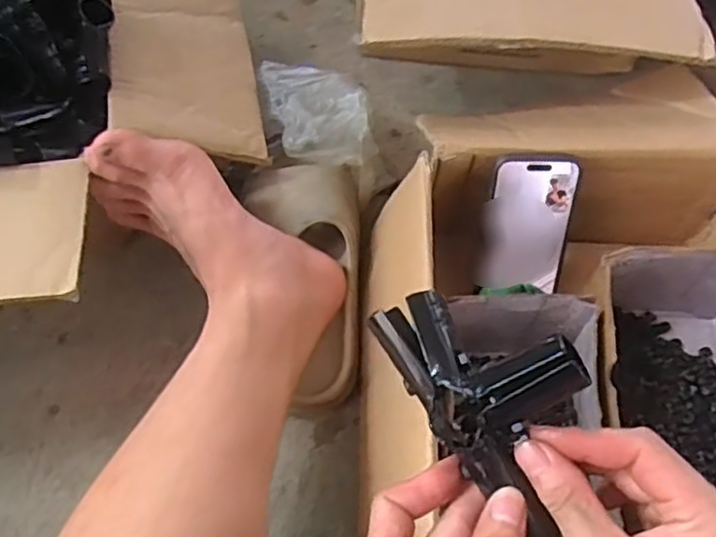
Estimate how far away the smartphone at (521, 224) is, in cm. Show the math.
Opposite edges: (538, 157), (510, 287)
Real size across the view ≈ 11.2 cm
Size in pixels = √((538 - 510)² + (287 - 157)²) = 133 px
Focal length ≈ 680 px
Depth = focal length × real size / size in pixels = 680 × 11.2 / 133 = 57.3 cm
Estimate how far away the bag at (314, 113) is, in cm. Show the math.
Opposite edges: (267, 106), (368, 106)
Real size across the view ≈ 9.5 cm
Size in pixels = 368 - 267 = 101 px
Depth = focal length × real size / size in pixels = 680 × 9.5 / 101 = 64.0 cm
